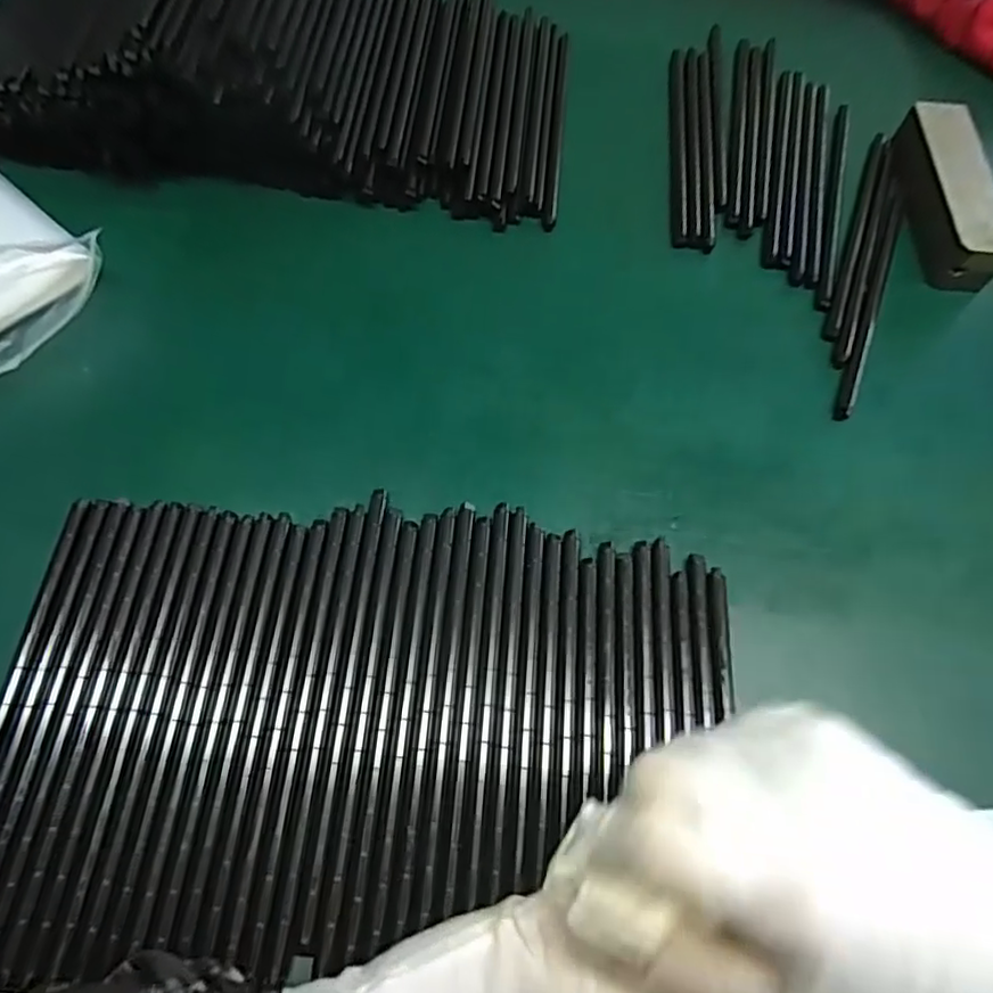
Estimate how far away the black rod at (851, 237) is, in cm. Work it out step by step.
Opposite edges: (882, 133), (827, 341)
Physical span ~ 12.4 cm
Apparent span = sqrt((882 - 827)**2 + (341 - 133)**2) = 215 px
Focal length ~ 670 px
Distance from the camera = focal length * physical span / apparent span = 670 * 12.4 / 215 = 38.6 cm
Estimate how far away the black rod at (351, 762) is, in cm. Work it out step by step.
Opposite edges: (360, 508), (336, 970)
Physical span ~ 18.1 cm
Apparent span = sqrt((360 - 336)**2 + (970 - 508)**2) = 463 px
Distance from the camera = focal length * physical span / apparent span = 670 * 18.1 / 463 = 26.2 cm
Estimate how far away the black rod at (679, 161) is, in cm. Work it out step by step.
Opposite edges: (675, 50), (680, 248)
Physical span ~ 12.3 cm
Apparent span = sqrt((680 - 675)**2 + (248 - 50)**2) = 198 px
Distance from the camera = focal length * physical span / apparent span = 670 * 12.3 / 198 = 41.6 cm
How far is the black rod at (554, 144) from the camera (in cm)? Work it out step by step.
Opposite edges: (564, 32), (547, 231)
Physical span ~ 12.4 cm
Apparent span = sqrt((564 - 547)**2 + (231 - 32)**2) = 200 px
Distance from the camera = focal length * physical span / apparent span = 670 * 12.4 / 200 = 41.5 cm
